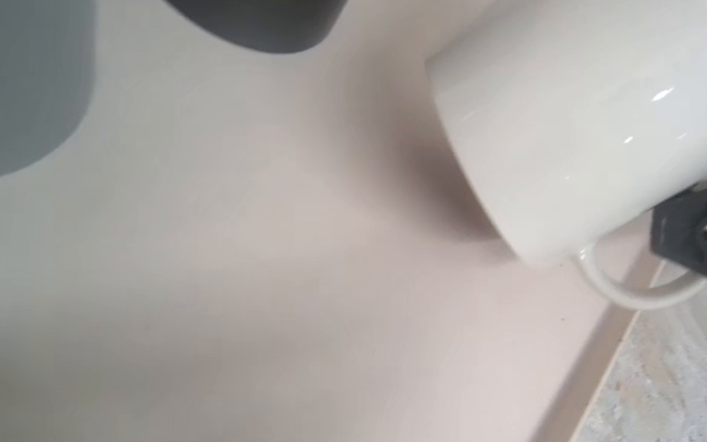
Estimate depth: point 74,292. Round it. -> 6 in
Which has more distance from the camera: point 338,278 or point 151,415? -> point 338,278
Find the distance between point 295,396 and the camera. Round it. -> 6 in
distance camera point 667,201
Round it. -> 6 in
